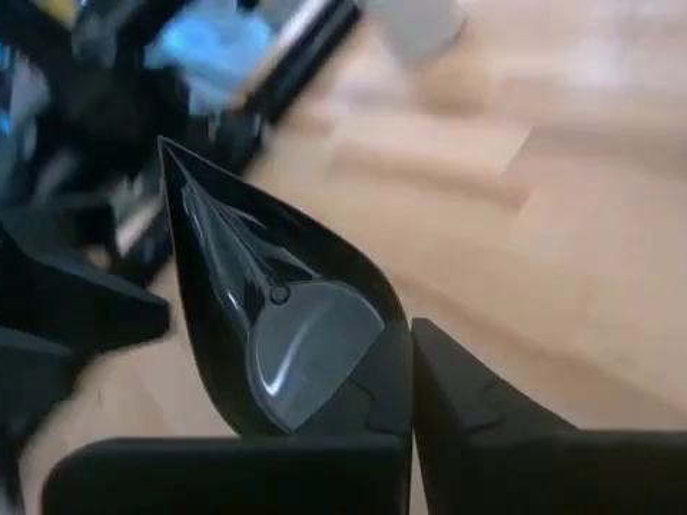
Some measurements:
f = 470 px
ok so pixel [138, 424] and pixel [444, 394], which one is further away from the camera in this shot Pixel [138, 424].
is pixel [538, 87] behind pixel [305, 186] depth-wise No.
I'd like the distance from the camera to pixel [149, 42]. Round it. 73 centimetres.
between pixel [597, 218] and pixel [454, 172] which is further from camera Pixel [454, 172].
